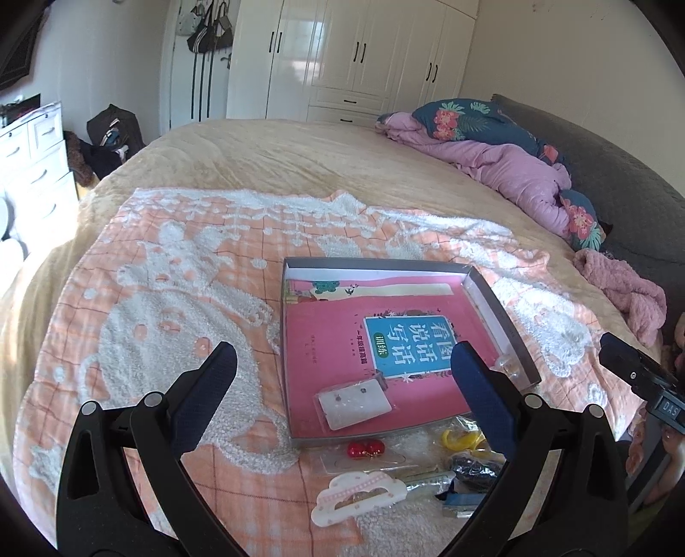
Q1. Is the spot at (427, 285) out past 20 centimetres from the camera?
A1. yes

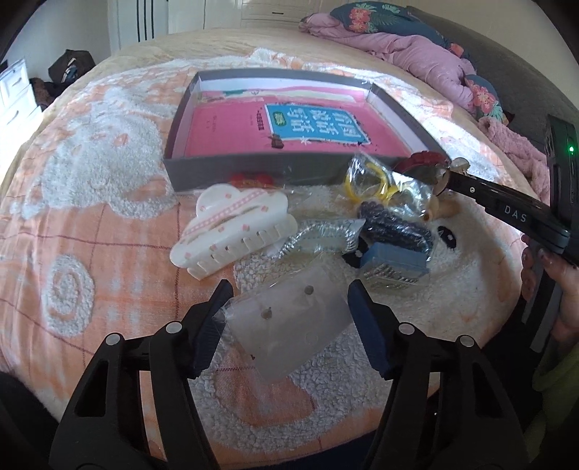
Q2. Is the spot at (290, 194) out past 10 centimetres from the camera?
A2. yes

